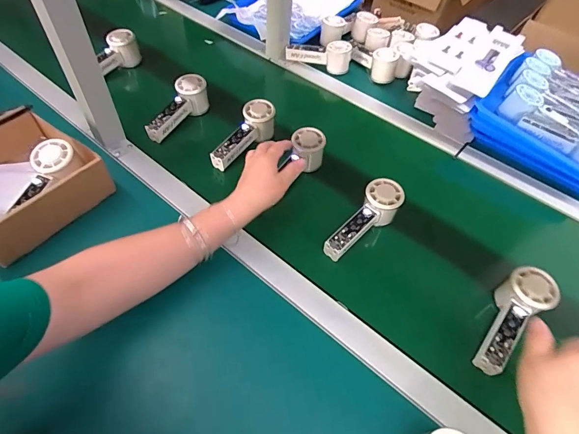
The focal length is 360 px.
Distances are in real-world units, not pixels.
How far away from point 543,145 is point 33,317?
2.591ft

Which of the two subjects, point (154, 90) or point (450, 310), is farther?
point (154, 90)

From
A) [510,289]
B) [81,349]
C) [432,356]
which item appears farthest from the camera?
[432,356]

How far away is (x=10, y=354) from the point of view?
325mm

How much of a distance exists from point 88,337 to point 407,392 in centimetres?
38.0

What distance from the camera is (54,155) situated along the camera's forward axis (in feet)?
1.681

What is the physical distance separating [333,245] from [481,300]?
0.842 feet

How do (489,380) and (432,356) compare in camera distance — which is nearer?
(489,380)

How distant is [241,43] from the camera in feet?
2.915

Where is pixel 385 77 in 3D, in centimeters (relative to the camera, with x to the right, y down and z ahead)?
(21.6, -31.3, 79.7)

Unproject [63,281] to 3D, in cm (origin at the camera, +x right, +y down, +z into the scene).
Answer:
(-23.7, 6.7, 37.3)

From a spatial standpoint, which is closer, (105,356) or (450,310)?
(105,356)

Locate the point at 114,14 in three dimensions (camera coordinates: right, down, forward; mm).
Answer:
(-599, -694, 1218)

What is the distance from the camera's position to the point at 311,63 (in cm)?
82.4

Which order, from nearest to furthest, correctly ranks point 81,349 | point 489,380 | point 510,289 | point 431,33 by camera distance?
point 81,349, point 510,289, point 489,380, point 431,33

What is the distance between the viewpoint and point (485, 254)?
0.543 m

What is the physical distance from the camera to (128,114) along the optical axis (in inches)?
34.26

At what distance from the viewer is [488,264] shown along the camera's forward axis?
1.780 ft

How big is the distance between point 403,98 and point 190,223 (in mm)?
585

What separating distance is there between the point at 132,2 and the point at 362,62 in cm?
81.2

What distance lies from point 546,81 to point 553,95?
0.159ft

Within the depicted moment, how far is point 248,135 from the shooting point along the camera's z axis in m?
0.631

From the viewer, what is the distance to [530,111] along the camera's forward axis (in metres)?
0.648
